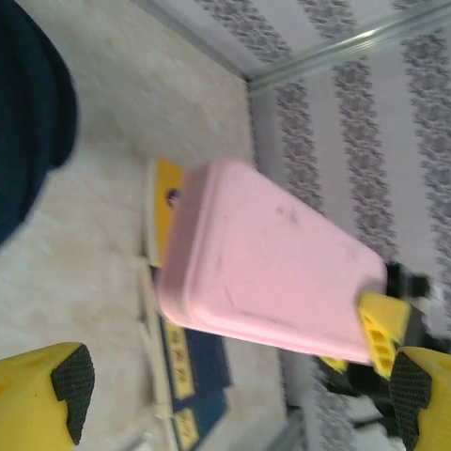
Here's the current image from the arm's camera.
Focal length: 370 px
Need to align with the navy fabric at (9, 94): what's my horizontal and vertical correction?
167 mm to the left / 43 mm up

How deep is the navy fabric at (9, 94) relative to the fingertips, in the gripper's pointing direction?
209 mm

